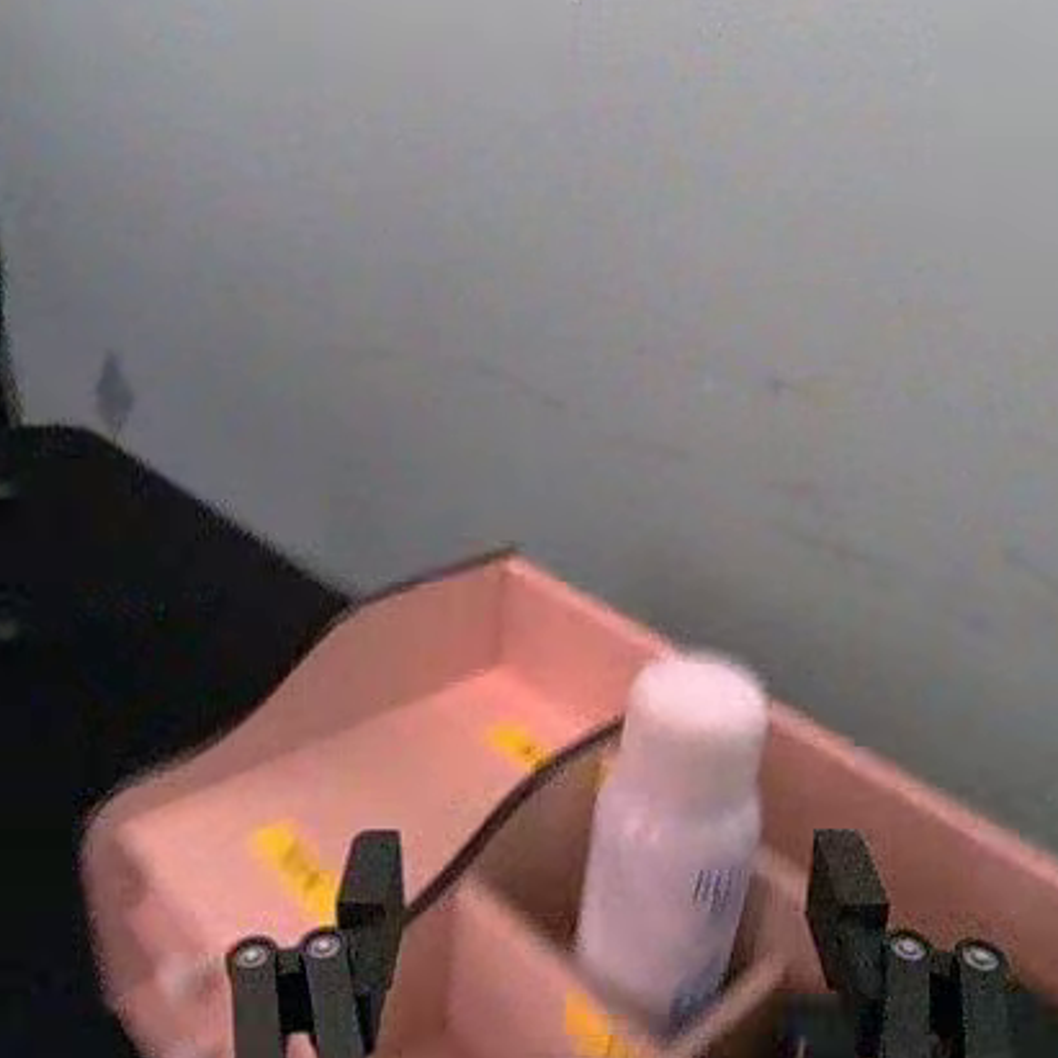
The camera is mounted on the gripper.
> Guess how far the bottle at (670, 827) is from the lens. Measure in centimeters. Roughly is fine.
25 centimeters
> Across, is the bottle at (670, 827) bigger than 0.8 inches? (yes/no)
Yes
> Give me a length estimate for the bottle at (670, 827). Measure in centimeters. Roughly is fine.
10 centimeters
